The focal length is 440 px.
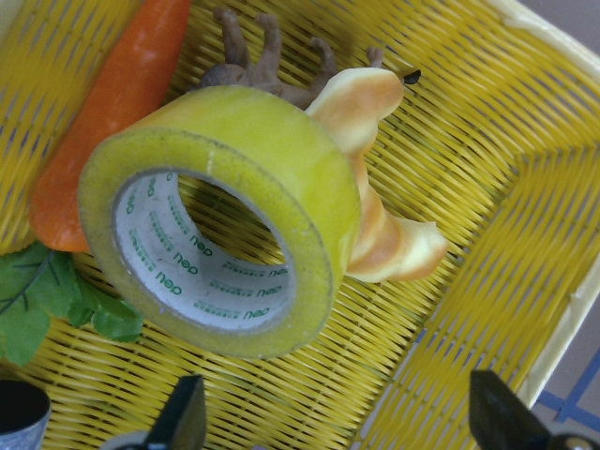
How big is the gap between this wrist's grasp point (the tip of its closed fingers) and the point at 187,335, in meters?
0.080

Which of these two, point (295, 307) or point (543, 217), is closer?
point (295, 307)

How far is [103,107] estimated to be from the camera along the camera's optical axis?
7.80 inches

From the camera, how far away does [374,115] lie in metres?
0.192

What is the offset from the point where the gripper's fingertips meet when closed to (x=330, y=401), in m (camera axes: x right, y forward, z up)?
(0.006, 0.117, -0.054)

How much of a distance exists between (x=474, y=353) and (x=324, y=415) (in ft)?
0.334

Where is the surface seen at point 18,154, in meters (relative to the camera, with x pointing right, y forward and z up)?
(-0.126, 0.192, 0.031)

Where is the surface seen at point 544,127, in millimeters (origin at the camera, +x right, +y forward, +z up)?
(133, 239, 53)

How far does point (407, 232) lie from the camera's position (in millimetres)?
230

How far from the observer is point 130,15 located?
20.4 cm

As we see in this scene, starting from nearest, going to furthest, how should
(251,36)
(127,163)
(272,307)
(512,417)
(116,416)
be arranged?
(512,417) → (127,163) → (272,307) → (251,36) → (116,416)

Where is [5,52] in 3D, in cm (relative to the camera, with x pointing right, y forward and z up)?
(-11.3, 16.5, 6.6)

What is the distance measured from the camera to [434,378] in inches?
10.26

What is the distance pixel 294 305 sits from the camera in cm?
17.1

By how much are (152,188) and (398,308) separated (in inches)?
6.43

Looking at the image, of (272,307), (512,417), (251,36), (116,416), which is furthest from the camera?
(116,416)

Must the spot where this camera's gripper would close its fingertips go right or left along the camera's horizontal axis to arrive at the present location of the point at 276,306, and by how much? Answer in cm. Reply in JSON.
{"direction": "left", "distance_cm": 2.3}

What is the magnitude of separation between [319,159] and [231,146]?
0.113 ft

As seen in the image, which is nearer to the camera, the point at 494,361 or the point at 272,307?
the point at 272,307

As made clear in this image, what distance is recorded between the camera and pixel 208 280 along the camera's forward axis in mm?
218

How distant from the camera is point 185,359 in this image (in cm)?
25.8

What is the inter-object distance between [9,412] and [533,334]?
268mm

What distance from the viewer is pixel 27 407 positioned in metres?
0.221

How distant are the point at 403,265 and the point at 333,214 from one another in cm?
9.0

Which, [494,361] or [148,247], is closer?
[148,247]

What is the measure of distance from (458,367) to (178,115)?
20.5 centimetres

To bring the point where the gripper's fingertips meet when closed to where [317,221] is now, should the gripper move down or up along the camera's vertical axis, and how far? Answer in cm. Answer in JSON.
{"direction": "up", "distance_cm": 5.9}
